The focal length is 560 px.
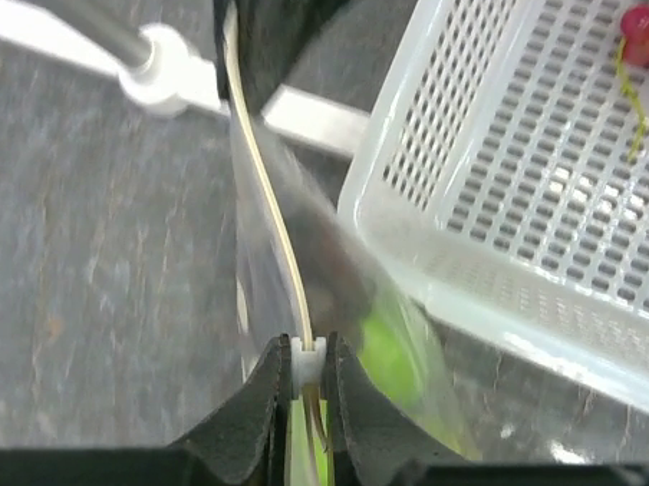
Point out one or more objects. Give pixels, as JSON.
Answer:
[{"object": "zipper", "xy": [264, 184]}]

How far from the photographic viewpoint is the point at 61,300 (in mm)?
440

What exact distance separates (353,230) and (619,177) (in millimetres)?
187

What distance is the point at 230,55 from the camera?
5.90 inches

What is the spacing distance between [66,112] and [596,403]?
0.441m

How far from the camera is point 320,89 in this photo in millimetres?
403

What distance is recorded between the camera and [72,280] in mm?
439

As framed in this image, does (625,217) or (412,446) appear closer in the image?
(412,446)

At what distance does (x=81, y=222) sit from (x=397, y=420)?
407 mm

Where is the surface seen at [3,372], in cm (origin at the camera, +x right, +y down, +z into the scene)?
(-26.2, 10.5, 44.7)

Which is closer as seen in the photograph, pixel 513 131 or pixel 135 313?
pixel 513 131

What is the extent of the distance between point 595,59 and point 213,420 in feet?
1.166

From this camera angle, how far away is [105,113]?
444 millimetres

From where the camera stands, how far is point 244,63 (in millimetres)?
153

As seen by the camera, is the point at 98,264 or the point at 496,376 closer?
the point at 496,376

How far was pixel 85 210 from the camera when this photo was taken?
441mm

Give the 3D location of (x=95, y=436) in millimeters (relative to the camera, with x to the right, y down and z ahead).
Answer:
(-178, 150, 423)

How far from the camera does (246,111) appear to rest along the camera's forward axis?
0.527 ft
